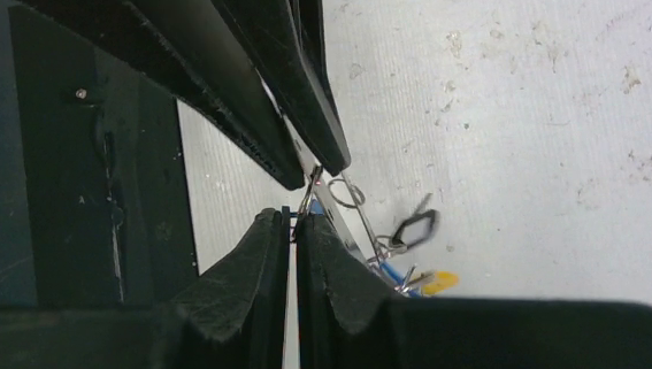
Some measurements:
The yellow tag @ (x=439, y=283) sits 384 millimeters from the camera.
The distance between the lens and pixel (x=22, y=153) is 396 millimeters.
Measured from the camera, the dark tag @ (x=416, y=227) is 386 millimeters away.
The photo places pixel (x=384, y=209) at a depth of 387 millimeters.
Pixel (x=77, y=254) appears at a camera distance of 391 millimeters.
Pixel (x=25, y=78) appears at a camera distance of 397 millimeters.
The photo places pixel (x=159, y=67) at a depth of 106 millimeters.
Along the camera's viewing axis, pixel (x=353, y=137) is 391 millimeters out.
